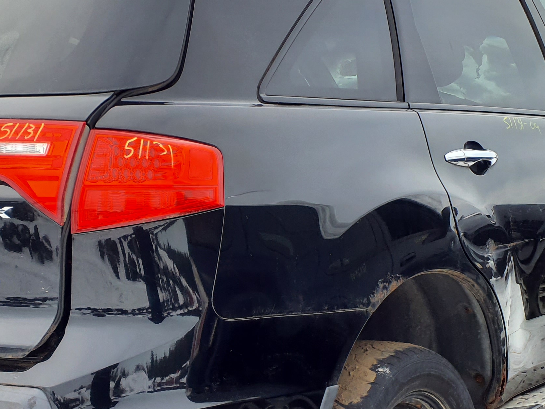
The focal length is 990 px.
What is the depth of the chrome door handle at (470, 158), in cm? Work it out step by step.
Edges: (443, 155), (496, 162)
True size ≈ 12.9 cm
Apparent size = √((496 − 443)² + (162 − 155)²) = 53 px
Depth = focal length × true size ÷ apparent size = 990 × 12.9 ÷ 53 = 241.0 cm
